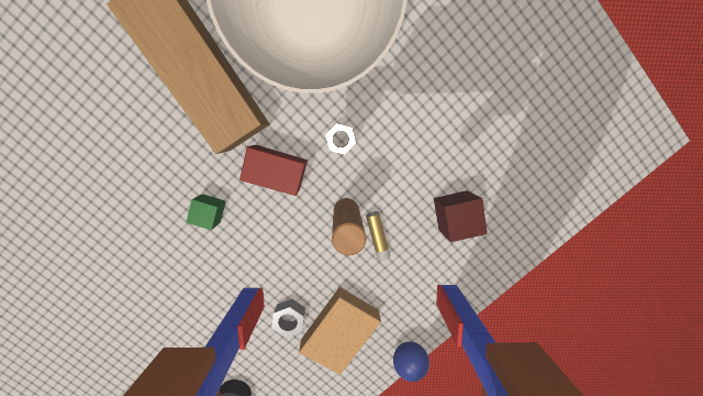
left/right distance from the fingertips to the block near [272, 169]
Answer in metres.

0.069 meters to the left

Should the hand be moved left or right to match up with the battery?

right

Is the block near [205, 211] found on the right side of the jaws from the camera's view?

no

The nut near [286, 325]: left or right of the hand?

left

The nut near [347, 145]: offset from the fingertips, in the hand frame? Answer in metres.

0.002 meters to the left; 0.074 meters up; 0.141 meters forward

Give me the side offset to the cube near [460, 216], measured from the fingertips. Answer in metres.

0.104 meters to the right

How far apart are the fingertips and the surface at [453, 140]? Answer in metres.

approximately 0.205 meters

